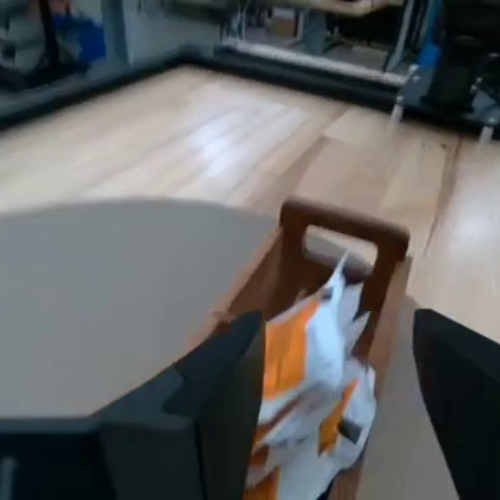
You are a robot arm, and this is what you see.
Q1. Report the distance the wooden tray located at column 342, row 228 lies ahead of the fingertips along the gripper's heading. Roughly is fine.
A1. 13 cm

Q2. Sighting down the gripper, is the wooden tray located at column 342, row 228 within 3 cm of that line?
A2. Yes

